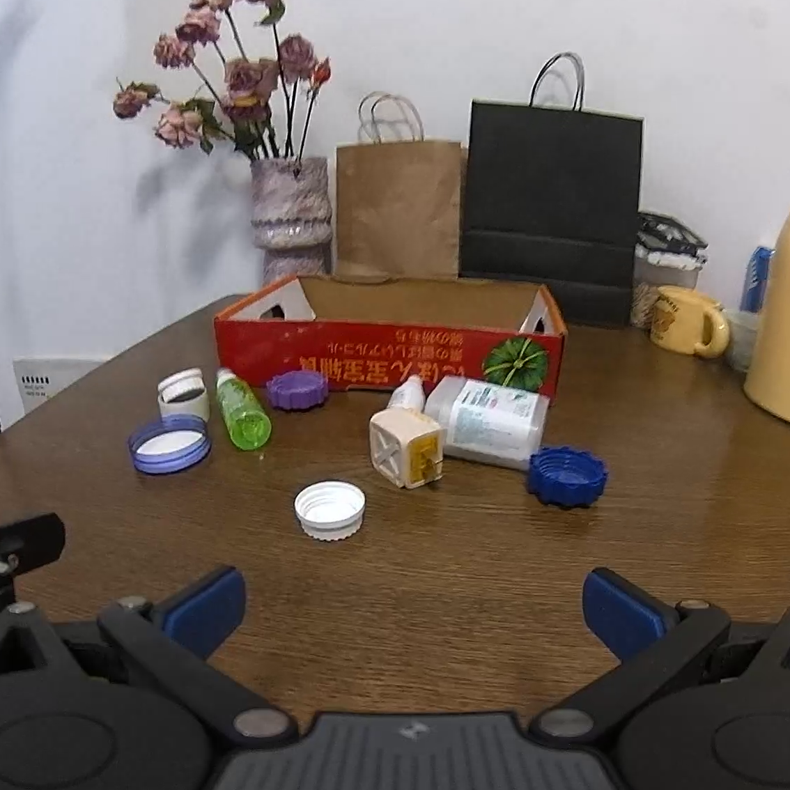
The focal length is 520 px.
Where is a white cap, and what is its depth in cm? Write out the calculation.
Position in the image: (331, 508)
Endpoints: (295, 511), (364, 511)
Size in pixels = 364 - 295 = 69 px
Real size: about 4.1 cm
Distance = focal length * real size / size in pixels = 520 * 4.1 / 69 = 30.9 cm
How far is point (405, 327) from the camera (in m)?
0.44
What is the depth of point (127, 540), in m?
0.29
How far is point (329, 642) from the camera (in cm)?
23.2
